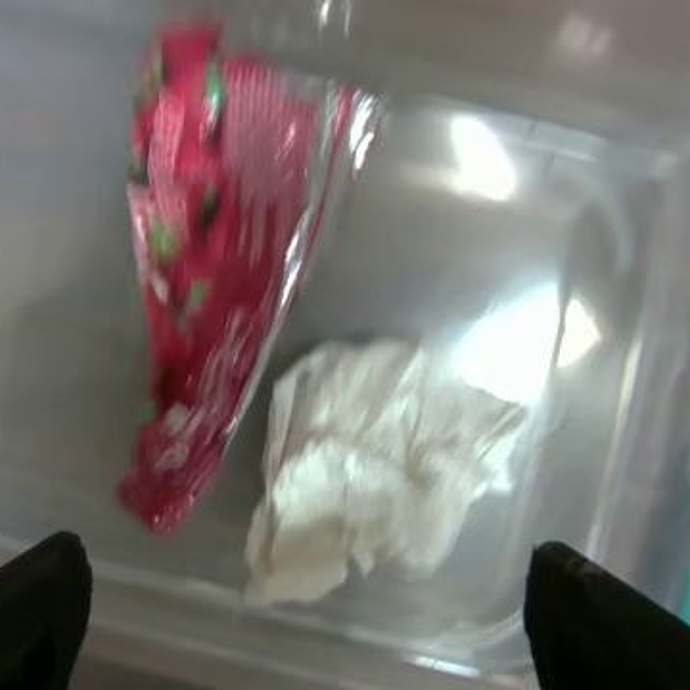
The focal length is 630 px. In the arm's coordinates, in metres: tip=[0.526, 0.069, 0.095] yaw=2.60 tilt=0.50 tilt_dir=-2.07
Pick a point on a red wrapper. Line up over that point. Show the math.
Red wrapper: pixel (238, 137)
Where the gripper would land: (310, 509)
Offset right in the picture: about -0.018 m
Offset up in the picture: about 0.087 m
Picture right, in the arm's axes = (cos(yaw), sin(yaw)) = (cos(2.60), sin(2.60)) = (-0.857, 0.516)
Picture up, in the arm's axes = (-sin(yaw), cos(yaw)) = (-0.516, -0.857)
Move = offset right * picture right + offset up * picture up = -0.018 * (-0.857, 0.516) + 0.087 * (-0.516, -0.857) = (-0.029, -0.084) m
New position = tip + move = (0.526, 0.069) + (-0.029, -0.084) = (0.497, -0.015) m
Length of the move = sqrt((-0.029)^2 + (-0.084)^2) = 0.089 m
Lined up already (within 0.02 m)? 0.089 >= 0.02, so no
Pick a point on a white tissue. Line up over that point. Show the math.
White tissue: pixel (391, 439)
Where the gripper would land: (310, 509)
Offset right in the picture: about 0.019 m
Offset up in the picture: about 0.015 m
Picture right, in the arm's axes = (cos(yaw), sin(yaw)) = (cos(2.60), sin(2.60)) = (-0.857, 0.516)
Picture up, in the arm's axes = (-sin(yaw), cos(yaw)) = (-0.516, -0.857)
Move = offset right * picture right + offset up * picture up = 0.019 * (-0.857, 0.516) + 0.015 * (-0.516, -0.857) = (-0.024, -0.003) m
New position = tip + move = (0.526, 0.069) + (-0.024, -0.003) = (0.502, 0.066) m
Length of the move = sqrt((-0.024)^2 + (-0.003)^2) = 0.024 m
Lined up already (within 0.02 m)? 0.024 >= 0.02, so no
